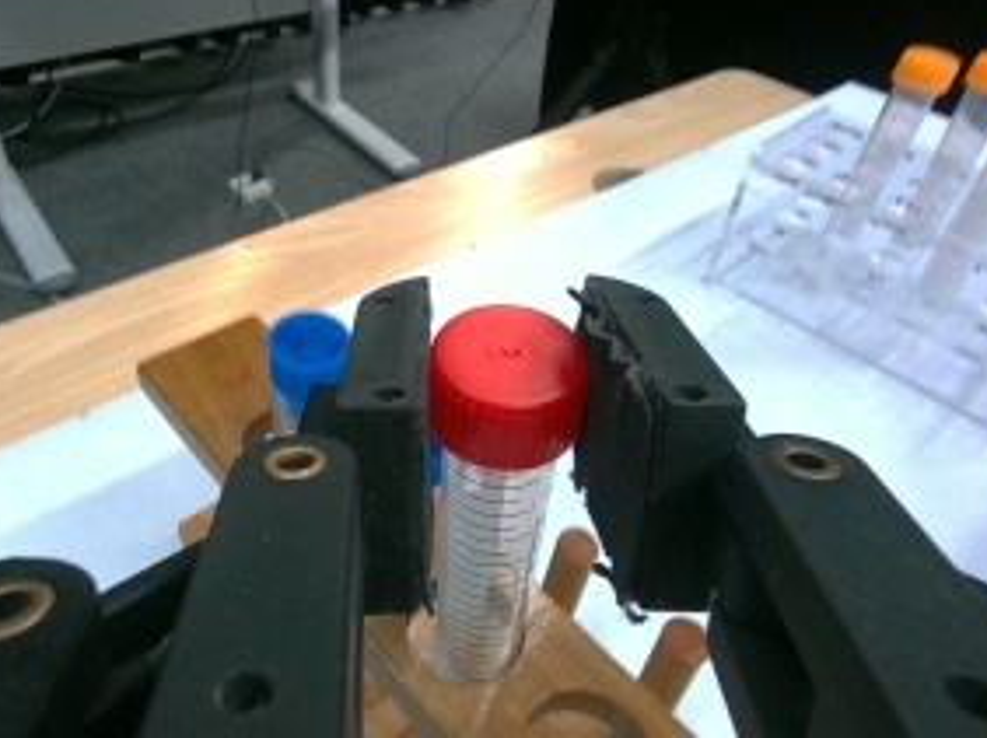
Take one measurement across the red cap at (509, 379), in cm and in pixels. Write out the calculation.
Real size ≈ 1.9 cm
Endpoints: (509, 306), (509, 470)
Size in pixels = 470 − 306 = 164 px
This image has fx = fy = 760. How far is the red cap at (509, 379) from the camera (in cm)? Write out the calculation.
Depth = focal length × real size / size in pixels = 760 × 1.9 / 164 = 8.8 cm
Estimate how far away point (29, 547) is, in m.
0.25
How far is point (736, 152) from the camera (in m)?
0.49
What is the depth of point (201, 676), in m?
0.05
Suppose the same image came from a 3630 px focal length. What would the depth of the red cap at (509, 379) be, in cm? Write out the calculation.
Depth = focal length × real size / size in pixels = 3630 × 1.9 / 164 = 42.1 cm
